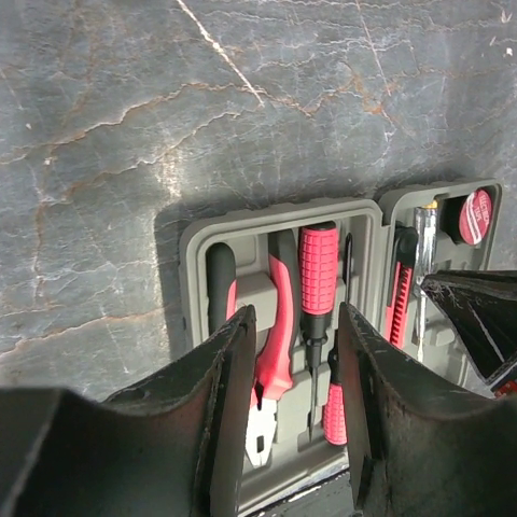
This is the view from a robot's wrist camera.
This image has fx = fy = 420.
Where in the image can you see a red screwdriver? <318, 269>
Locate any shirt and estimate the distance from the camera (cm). no shirt in this image
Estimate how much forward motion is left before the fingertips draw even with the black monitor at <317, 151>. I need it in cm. no black monitor visible
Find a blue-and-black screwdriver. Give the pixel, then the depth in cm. not found
